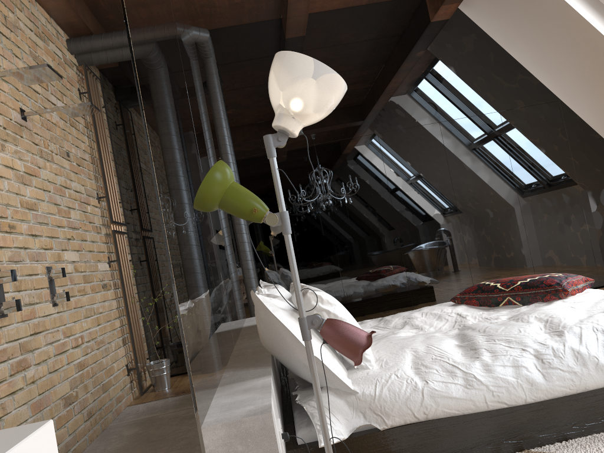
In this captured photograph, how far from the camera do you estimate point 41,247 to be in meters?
3.16

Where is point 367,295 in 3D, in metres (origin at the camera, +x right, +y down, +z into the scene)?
(0.66, 0.70, 5.28)

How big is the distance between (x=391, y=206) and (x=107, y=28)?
3.24m

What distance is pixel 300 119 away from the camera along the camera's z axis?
1667mm

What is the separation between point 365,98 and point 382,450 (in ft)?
13.3

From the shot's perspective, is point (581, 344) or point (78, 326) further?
point (78, 326)

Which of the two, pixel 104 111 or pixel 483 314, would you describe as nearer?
pixel 483 314

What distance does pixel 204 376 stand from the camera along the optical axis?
1738 mm

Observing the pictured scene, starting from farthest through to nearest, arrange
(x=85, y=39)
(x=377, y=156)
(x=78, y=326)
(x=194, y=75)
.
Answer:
(x=377, y=156) > (x=85, y=39) > (x=194, y=75) > (x=78, y=326)

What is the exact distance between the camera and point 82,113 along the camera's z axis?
331 cm

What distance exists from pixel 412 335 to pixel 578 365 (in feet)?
2.94

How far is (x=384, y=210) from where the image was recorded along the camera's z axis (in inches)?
210

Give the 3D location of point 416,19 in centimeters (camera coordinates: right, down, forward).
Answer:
(120, -218, 550)

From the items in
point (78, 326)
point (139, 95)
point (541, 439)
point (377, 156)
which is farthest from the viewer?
point (377, 156)

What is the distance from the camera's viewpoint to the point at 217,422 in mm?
1531

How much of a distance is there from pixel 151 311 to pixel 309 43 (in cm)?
309

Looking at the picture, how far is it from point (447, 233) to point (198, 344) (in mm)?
4086

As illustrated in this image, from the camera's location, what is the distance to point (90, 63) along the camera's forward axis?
4623 millimetres

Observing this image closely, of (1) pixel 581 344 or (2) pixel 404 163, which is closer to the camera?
(1) pixel 581 344

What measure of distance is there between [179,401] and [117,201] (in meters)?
1.88

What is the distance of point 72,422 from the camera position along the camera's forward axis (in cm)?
312

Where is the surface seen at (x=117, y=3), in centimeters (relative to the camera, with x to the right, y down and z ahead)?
(-160, -193, 453)

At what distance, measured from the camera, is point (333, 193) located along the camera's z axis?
17.5 ft
